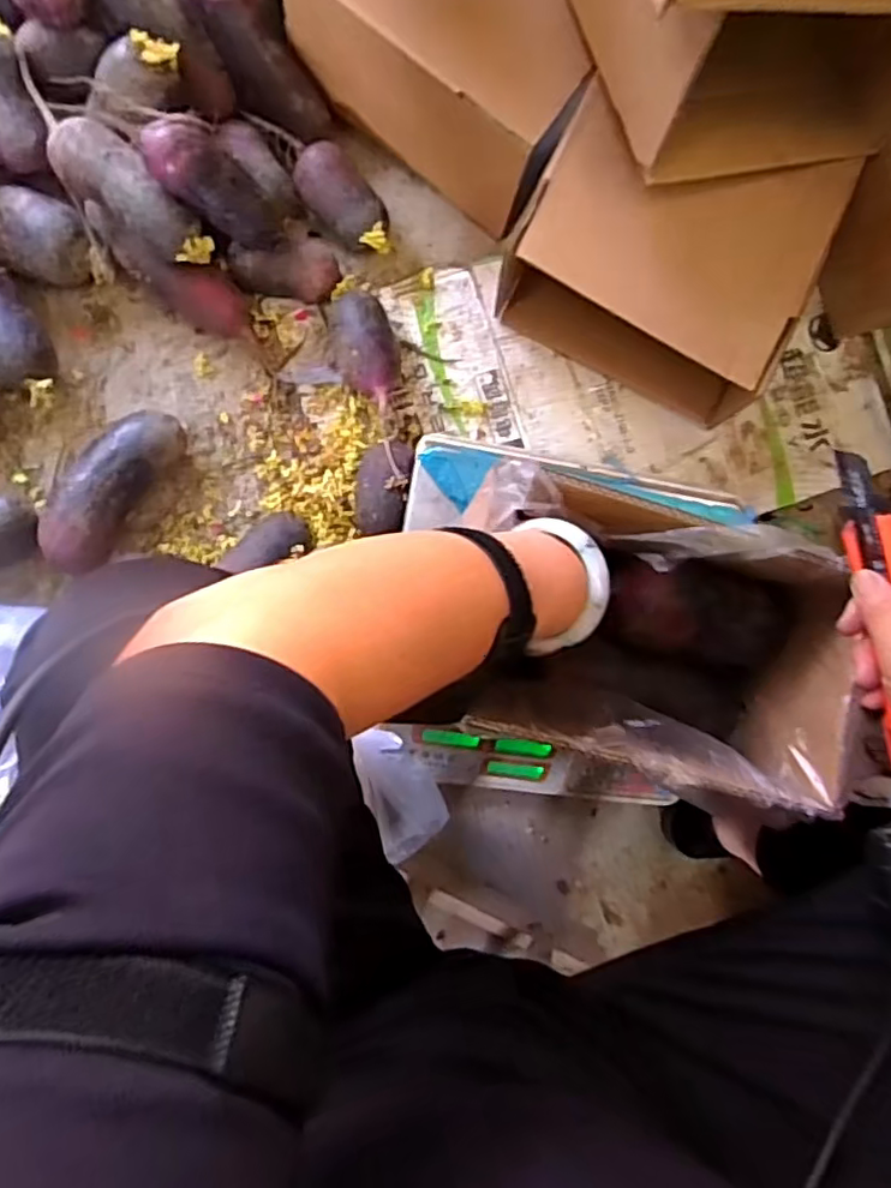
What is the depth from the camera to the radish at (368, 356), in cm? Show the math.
Edges: (343, 294), (387, 406)
True size across the view ≈ 11.6 cm
Size in the image = √((387 - 343)² + (406 - 294)²) = 120 px
Focal length ≈ 730 px
Depth = focal length × true size / size in the image = 730 × 11.6 / 120 = 70.6 cm
